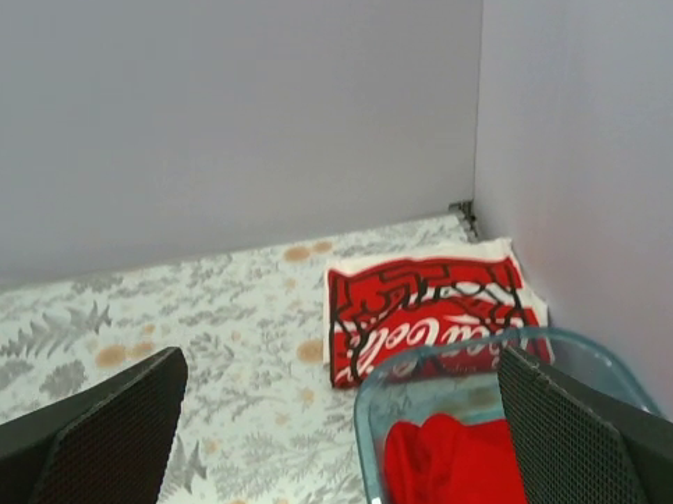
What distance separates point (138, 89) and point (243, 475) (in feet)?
1.627

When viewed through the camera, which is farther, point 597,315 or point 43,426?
point 597,315

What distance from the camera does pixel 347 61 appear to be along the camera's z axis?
731 millimetres

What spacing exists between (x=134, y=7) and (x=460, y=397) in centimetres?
58.3

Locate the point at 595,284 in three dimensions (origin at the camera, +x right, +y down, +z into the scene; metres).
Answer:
(0.248, 0.032, 0.516)

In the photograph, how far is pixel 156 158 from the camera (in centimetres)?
77.6

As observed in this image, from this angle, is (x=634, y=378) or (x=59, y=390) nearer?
(x=634, y=378)

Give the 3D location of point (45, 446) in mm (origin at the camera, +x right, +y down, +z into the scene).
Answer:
(-44, 29, 81)

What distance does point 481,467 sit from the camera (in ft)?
1.461

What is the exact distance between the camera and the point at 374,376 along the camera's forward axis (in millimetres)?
510

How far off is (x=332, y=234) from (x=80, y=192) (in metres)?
0.370

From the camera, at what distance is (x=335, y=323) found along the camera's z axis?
2.161 ft

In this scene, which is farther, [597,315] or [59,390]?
[59,390]

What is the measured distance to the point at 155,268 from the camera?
83.3cm

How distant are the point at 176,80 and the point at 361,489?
1.784ft

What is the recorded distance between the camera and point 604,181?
476 millimetres

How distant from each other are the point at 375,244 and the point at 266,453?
36.6 centimetres

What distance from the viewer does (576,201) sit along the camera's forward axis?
533 mm

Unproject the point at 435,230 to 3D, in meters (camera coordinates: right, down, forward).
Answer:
(0.149, -0.031, 0.825)

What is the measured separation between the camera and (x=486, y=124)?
2.493 feet

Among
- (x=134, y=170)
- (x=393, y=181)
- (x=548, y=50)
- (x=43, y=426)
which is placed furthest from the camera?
(x=393, y=181)

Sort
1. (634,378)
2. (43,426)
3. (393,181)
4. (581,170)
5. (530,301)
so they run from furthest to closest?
1. (393,181)
2. (530,301)
3. (581,170)
4. (634,378)
5. (43,426)

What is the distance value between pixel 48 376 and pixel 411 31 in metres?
0.636
